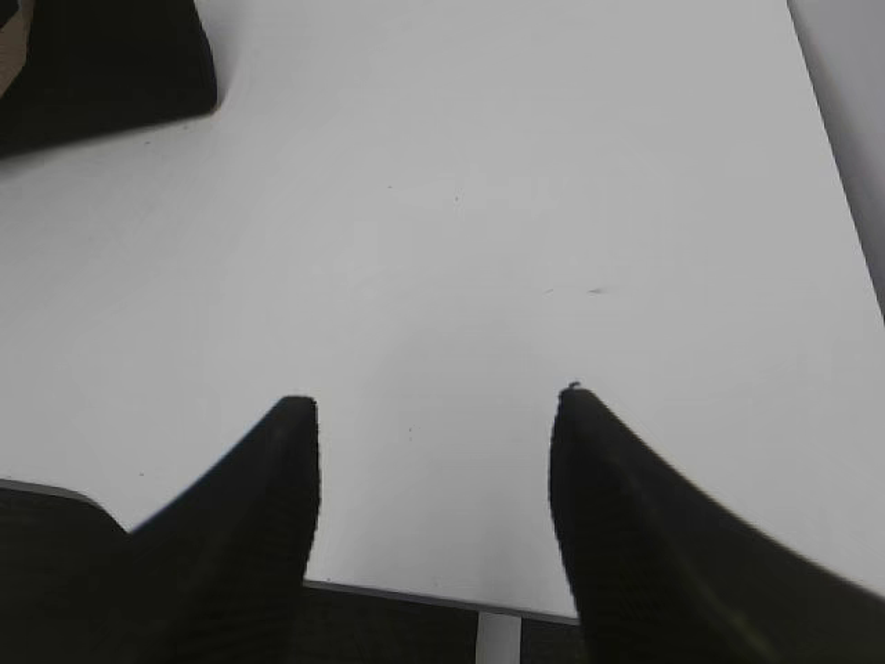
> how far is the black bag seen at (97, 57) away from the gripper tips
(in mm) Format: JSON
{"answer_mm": 358}
